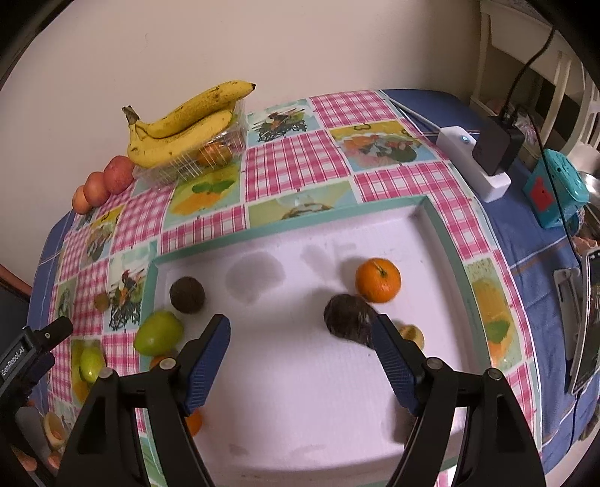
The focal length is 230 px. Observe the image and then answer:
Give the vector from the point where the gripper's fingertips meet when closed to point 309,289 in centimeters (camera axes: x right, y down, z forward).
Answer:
(0.8, -1.0, 5.8)

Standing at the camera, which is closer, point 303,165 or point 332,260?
point 332,260

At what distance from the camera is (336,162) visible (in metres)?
0.239

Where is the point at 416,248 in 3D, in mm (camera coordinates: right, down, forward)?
(104, -8, 184)

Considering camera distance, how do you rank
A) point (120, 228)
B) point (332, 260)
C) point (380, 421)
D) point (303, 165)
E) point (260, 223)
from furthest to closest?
1. point (120, 228)
2. point (303, 165)
3. point (260, 223)
4. point (332, 260)
5. point (380, 421)

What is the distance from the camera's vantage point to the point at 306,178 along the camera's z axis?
0.235 metres

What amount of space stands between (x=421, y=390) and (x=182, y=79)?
473mm

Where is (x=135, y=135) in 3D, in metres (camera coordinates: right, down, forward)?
(-0.240, -0.180, 0.239)

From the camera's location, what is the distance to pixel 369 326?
0.460 feet

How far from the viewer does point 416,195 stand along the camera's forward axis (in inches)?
6.89

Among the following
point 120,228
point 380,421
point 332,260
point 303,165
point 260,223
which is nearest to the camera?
point 380,421

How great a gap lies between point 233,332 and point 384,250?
14.7cm

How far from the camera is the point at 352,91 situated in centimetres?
32.9

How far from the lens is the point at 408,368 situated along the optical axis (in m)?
0.068

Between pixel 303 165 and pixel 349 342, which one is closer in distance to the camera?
pixel 349 342

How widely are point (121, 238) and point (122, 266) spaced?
0.166 feet

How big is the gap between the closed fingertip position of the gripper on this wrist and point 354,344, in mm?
59

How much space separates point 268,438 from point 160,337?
121mm

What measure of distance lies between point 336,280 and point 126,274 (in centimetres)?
26.4

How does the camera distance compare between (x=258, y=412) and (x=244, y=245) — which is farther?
(x=244, y=245)

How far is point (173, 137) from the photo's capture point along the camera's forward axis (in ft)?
0.846

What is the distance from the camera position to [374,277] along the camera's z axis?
154 millimetres

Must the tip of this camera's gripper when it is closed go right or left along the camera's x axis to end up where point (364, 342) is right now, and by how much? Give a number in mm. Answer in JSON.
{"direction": "right", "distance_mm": 45}

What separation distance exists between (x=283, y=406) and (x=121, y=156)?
48.2 cm

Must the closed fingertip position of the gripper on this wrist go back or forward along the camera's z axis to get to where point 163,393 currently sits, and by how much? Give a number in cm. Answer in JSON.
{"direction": "back", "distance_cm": 7.5}

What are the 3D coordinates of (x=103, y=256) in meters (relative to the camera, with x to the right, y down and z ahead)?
(-0.307, -0.003, 0.266)

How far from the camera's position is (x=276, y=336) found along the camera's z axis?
0.575ft
